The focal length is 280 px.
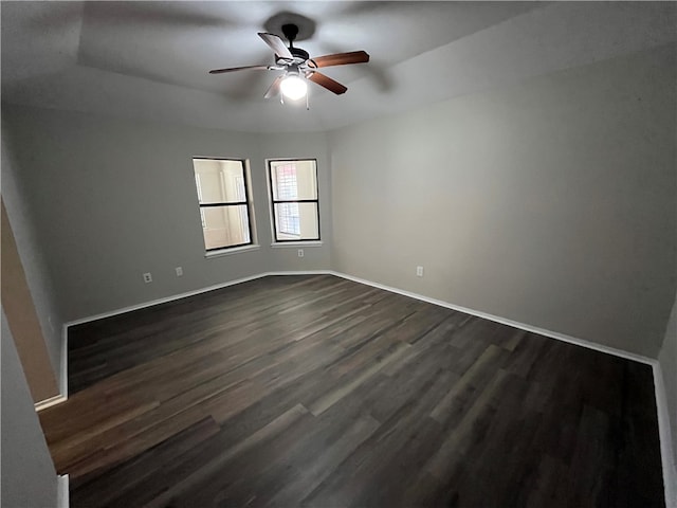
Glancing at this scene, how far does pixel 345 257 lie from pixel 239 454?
3335 millimetres

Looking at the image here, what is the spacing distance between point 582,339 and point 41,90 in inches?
217

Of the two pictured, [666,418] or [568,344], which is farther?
[568,344]

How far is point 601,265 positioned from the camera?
2.37 meters

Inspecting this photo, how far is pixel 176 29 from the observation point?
6.77 ft

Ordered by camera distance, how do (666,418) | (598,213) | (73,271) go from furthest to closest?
(73,271), (598,213), (666,418)

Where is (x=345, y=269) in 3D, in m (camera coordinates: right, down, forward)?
(0.12, 0.26, 4.73)

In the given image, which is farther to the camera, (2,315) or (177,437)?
(177,437)

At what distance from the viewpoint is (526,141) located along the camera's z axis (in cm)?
261

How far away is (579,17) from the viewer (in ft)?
6.31

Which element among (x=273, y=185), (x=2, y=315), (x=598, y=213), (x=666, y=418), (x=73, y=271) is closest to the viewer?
(x=2, y=315)

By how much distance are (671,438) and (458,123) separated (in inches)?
114

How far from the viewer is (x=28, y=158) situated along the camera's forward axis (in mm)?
2783

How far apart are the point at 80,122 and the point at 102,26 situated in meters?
1.50

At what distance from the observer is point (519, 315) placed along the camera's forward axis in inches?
115

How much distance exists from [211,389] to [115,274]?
235cm

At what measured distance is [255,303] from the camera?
3.74 m

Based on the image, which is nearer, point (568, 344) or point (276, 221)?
point (568, 344)

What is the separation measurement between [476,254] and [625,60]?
6.18 ft

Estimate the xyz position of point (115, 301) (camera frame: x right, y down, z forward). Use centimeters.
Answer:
(-277, 59, 346)

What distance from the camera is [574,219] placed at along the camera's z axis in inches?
96.5

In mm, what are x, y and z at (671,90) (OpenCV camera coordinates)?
(2313, -1136, 1935)

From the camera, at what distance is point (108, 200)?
3291 mm
